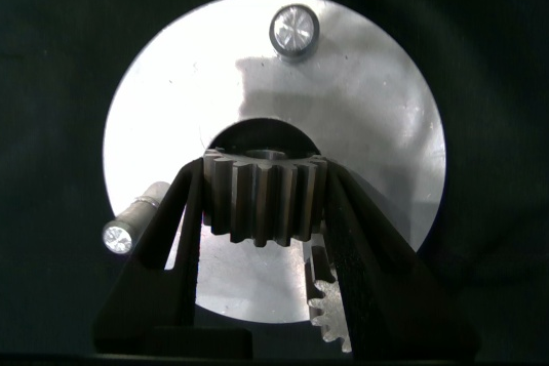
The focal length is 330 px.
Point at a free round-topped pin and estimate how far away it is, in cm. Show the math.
Position in the image: (293, 29)
Endpoints: (272, 21), (316, 43)
Size in the image = √((316 − 272)² + (43 − 21)²) = 49 px
Physical size ≈ 1.4 cm
Distance = focal length × physical size / size in the image = 330 × 1.4 / 49 = 9.4 cm
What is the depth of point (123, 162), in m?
0.14
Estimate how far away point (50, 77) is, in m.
0.14
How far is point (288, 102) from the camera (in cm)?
11.9
